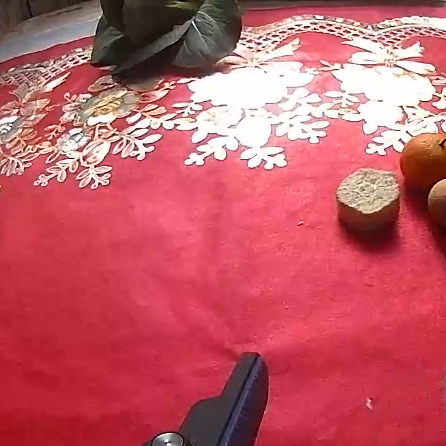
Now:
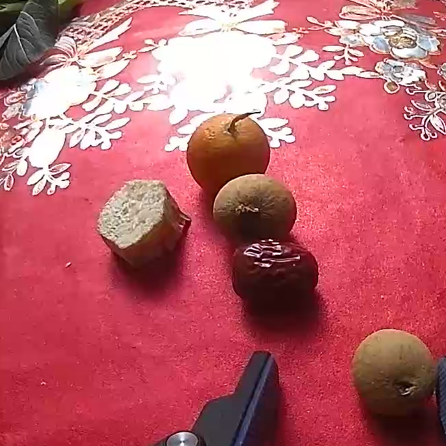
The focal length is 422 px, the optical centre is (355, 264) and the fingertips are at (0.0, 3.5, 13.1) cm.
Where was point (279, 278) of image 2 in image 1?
out of view
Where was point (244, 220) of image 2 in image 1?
out of view
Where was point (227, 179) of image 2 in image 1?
[440, 179]
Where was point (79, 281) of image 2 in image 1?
[313, 236]
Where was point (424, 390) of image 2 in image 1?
out of view
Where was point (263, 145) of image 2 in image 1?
out of view
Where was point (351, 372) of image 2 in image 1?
out of view
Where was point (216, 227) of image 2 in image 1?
[421, 210]
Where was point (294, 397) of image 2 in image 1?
out of view
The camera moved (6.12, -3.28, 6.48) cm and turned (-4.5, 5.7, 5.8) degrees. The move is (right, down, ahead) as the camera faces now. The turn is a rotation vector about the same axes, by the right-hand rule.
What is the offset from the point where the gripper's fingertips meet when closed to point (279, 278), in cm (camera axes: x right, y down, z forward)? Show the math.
Same point in image 1: out of view, so can't triangulate
Depth ≈ 12.8 cm
Right of the camera = (x - centre x) * depth / focal length = (279 - 355) * 12.8 / 422 = -2.3 cm
Down from the camera = (y - centre y) * depth / focal length = (278 - 264) * 12.8 / 422 = 0.4 cm
From the fingertips = (right, down, depth) - fingertips = (-2.3, 0.4, 12.8) - (0.0, 3.5, 13.1) = (-2.3, -3.1, -0.3) cm
Between the fingers? no
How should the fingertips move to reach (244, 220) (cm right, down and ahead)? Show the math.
Same point in image 1: out of view, so can't triangulate
Depth ≈ 13.3 cm
Right of the camera = (x - centre x) * depth / focal length = (244 - 355) * 13.3 / 422 = -3.5 cm
Down from the camera = (y - centre y) * depth / focal length = (220 - 264) * 13.3 / 422 = -1.4 cm
From the fingertips = (right, down, depth) - fingertips = (-3.5, -1.4, 13.3) - (0.0, 3.5, 13.1) = (-3.5, -4.9, 0.2) cm
Between the fingers? no
